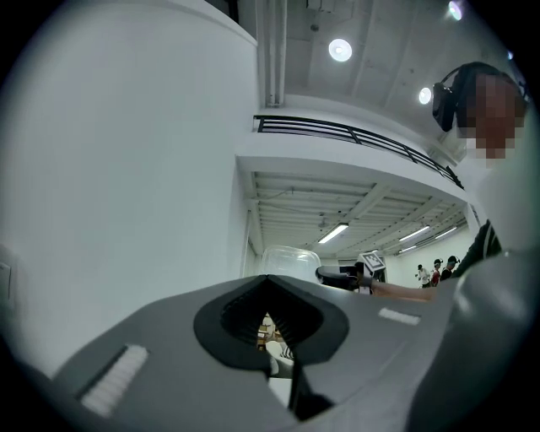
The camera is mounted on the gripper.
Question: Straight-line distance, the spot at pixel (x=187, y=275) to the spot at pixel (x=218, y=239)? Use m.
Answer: 0.401 m.

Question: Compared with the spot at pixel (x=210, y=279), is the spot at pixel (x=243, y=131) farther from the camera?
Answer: Yes.

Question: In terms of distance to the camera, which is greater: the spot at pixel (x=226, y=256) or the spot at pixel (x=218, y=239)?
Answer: The spot at pixel (x=226, y=256).

